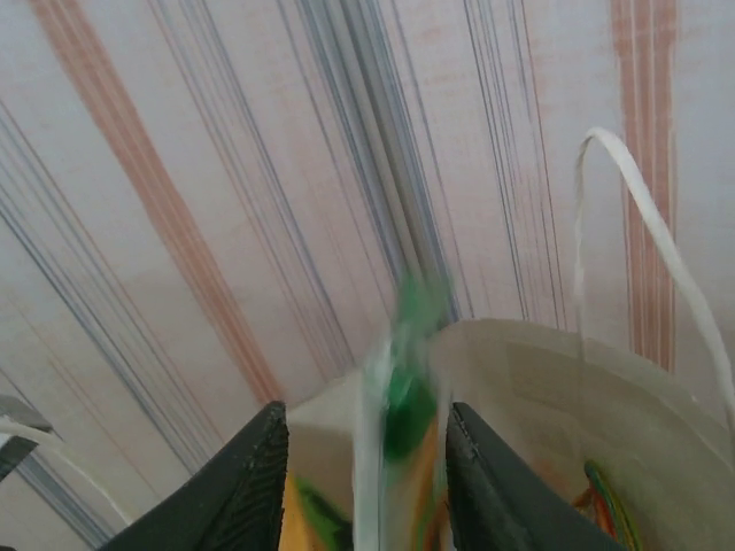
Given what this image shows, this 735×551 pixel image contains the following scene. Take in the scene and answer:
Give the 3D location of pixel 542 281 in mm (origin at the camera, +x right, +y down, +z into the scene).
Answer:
(187, 10, 474)

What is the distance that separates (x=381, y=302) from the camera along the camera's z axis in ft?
2.04

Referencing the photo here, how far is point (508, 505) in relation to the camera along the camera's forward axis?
2.52 inches

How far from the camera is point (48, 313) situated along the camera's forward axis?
41.5cm

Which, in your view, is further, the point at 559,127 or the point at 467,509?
the point at 559,127

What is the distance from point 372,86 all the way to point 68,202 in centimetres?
33.1

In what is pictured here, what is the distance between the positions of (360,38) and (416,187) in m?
0.18

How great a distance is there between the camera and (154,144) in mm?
431

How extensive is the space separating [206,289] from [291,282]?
99 millimetres

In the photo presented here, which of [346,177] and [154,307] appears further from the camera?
[346,177]

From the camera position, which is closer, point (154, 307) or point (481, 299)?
point (154, 307)

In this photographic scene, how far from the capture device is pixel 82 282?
0.42 m

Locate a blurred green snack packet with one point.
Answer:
[404, 402]

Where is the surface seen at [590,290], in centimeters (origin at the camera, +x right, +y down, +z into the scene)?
(21.5, 1.7, 42.8)

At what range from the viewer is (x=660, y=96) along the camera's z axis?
0.30 m

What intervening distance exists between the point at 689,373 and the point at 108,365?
54.1cm

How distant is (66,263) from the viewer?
1.356 ft

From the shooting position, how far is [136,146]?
423 mm
